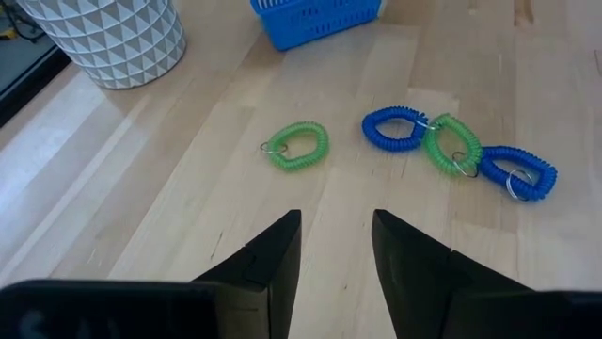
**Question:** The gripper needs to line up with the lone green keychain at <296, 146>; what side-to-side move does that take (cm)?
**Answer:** left: 1.7

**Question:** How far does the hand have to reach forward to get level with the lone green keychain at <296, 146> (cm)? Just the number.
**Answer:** 17.3

